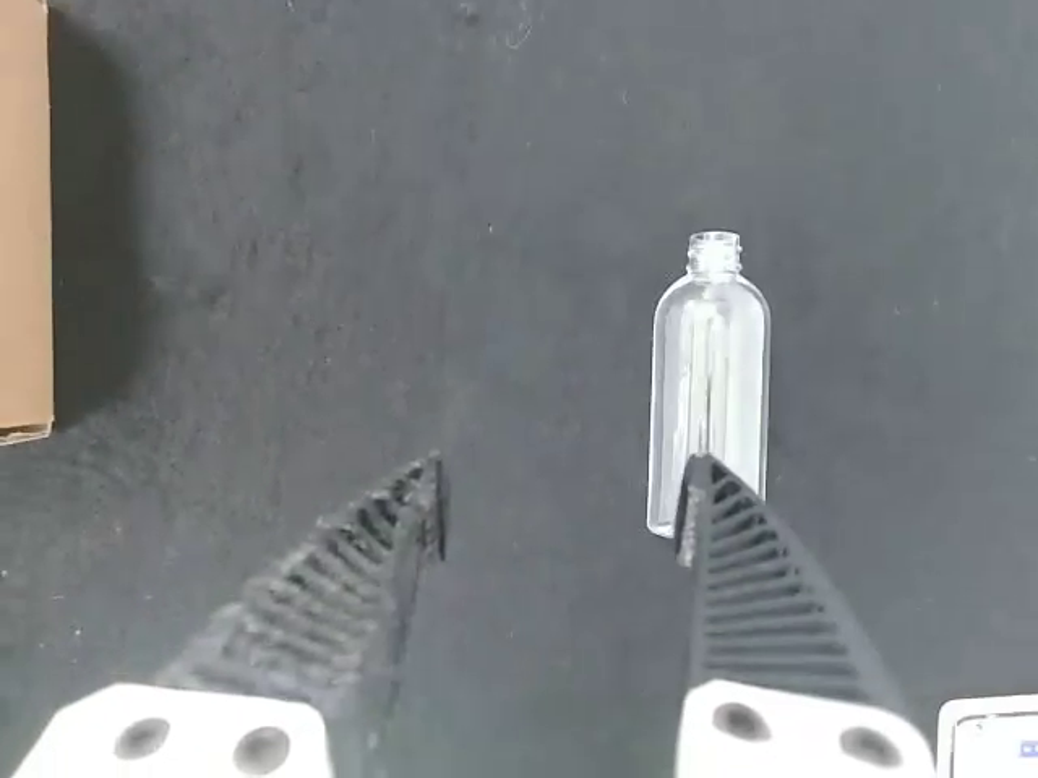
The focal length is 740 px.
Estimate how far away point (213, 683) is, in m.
0.084
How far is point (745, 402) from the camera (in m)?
0.264
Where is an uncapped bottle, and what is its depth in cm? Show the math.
Position in the image: (709, 391)
Endpoints: (652, 383), (767, 387)
Size in the image = √((767 - 652)² + (387 - 383)²) = 115 px
True size ≈ 4.1 cm
Depth = focal length × true size / size in the image = 740 × 4.1 / 115 = 26.4 cm
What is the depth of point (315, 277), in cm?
27.1
